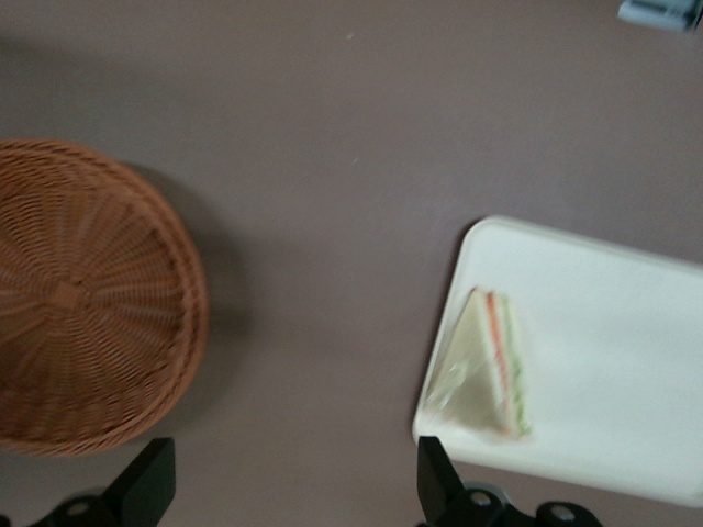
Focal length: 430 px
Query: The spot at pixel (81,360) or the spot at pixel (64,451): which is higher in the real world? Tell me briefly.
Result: The one that's higher is the spot at pixel (64,451).
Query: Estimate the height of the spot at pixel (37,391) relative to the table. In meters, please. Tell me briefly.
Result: The spot at pixel (37,391) is 0.026 meters above the table.
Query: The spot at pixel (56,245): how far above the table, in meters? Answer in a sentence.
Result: Relative to the table, the height of the spot at pixel (56,245) is 0.017 meters.
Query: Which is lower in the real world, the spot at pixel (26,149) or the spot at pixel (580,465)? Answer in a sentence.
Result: Of the spot at pixel (26,149) and the spot at pixel (580,465), the spot at pixel (580,465) is lower.
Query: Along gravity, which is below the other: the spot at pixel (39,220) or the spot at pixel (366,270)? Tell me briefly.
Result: The one that's lower is the spot at pixel (366,270).
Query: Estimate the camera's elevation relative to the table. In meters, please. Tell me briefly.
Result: The camera is 0.445 meters above the table.
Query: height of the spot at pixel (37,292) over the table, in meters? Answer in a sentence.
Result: Relative to the table, the height of the spot at pixel (37,292) is 0.017 meters.
